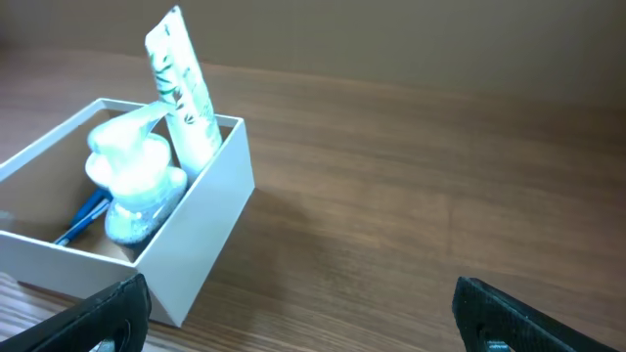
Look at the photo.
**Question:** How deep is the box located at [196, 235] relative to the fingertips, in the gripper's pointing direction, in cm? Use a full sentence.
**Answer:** For the fingertips to be even with the box located at [196, 235], the arm must advance 15.8 centimetres.

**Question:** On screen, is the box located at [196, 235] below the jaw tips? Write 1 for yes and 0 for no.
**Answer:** 0.

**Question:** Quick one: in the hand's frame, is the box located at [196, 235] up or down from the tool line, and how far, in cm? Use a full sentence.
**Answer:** The up/down offset of the box located at [196, 235] from the tool axis, in gripper coordinates, is 9.2 centimetres down.

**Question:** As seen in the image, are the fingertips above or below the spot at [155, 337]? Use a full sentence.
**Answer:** The fingertips appear above the spot at [155, 337] in the image.

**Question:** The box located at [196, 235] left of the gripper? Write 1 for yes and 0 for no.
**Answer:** 1

